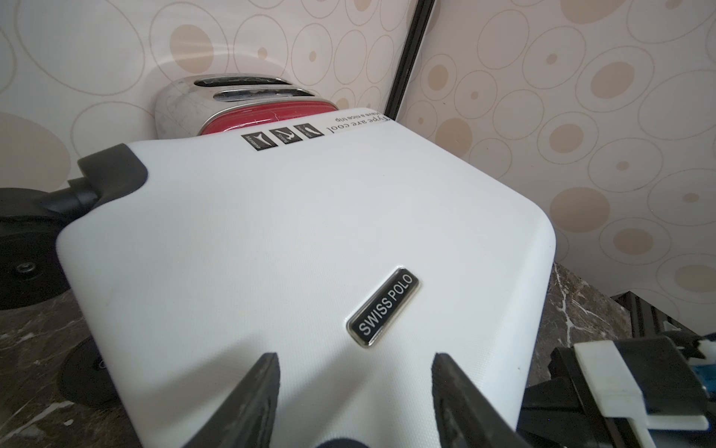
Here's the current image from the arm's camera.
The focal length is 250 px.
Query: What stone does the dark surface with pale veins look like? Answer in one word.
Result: Marble
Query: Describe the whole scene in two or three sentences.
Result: A large, smooth white case with a dark SWISS POLO badge fills most of the view, with black wheels on its left side. The walls are pale and patterned with circles and tan dots. Black gripper fingers reach in from the bottom edge.
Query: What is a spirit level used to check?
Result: Whether a surface is level
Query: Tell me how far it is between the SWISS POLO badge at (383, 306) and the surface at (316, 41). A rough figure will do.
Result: It's about 528 millimeters.
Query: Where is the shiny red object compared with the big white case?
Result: Behind the white case
